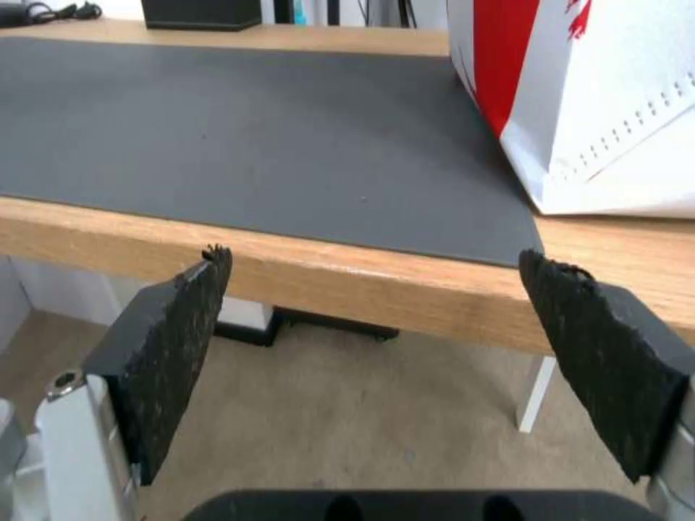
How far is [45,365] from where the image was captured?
1.198 m

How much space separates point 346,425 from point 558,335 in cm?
99.5

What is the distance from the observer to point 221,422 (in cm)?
104.1

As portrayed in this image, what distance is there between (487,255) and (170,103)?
0.344 m

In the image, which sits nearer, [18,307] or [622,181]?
[622,181]

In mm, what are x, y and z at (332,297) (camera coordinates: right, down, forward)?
(-8, 15, 193)

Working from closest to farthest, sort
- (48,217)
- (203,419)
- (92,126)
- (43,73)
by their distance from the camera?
1. (48,217)
2. (92,126)
3. (43,73)
4. (203,419)

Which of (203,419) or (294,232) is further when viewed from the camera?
(203,419)

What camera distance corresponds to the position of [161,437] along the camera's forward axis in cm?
8.4

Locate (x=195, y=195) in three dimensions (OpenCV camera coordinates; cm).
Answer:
(-10.3, -3.3, 23.8)

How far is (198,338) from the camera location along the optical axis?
0.104 metres

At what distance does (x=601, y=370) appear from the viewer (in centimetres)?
8.9

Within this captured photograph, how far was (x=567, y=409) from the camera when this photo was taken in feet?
3.542

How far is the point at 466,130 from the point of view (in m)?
0.307

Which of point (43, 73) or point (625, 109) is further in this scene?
point (43, 73)

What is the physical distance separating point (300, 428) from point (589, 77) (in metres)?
0.999

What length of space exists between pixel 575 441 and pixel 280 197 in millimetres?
1136

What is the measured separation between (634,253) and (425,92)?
0.254 m

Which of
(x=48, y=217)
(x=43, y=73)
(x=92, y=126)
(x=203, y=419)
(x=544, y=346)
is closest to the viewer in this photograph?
(x=544, y=346)

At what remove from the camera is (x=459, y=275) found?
177mm

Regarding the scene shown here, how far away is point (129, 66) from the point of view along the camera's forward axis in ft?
1.576

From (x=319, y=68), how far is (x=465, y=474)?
867 mm

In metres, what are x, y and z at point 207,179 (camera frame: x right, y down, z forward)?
(-0.101, -0.044, 0.253)
